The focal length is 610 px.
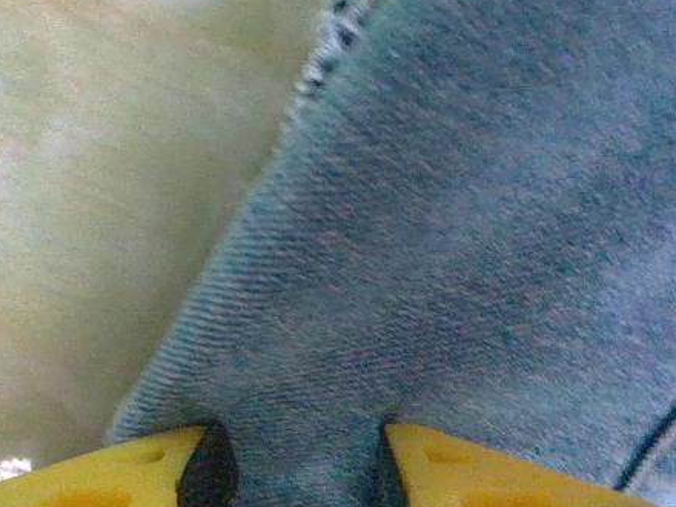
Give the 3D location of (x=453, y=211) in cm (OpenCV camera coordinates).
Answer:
(2.0, -0.7, 10.8)

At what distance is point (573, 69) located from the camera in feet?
0.361

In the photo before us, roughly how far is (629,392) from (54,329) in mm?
114

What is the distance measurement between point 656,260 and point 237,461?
0.092m

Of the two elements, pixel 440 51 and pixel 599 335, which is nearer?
pixel 440 51

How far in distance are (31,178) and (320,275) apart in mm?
49

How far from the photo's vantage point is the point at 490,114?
0.345 ft

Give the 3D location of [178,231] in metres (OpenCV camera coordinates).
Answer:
(-0.028, -0.004, 0.105)

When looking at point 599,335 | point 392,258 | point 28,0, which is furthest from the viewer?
point 599,335

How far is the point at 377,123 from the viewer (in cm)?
9.7

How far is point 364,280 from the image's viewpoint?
10.4 centimetres

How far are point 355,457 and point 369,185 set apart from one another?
51mm

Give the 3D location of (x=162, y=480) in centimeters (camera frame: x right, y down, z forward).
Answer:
(-2.1, 2.6, 7.0)

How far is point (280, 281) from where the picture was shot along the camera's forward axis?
0.099 m

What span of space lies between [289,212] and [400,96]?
0.085 feet

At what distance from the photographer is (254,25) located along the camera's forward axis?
0.105 m

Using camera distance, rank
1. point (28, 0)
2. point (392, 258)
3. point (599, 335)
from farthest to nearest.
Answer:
point (599, 335)
point (392, 258)
point (28, 0)

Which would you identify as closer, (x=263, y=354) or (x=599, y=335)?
(x=263, y=354)

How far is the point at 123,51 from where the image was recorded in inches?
3.69

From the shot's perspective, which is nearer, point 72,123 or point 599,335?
point 72,123

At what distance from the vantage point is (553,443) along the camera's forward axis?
12.8 cm

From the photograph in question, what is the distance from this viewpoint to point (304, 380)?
105 mm

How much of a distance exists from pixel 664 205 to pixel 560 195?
0.084 feet
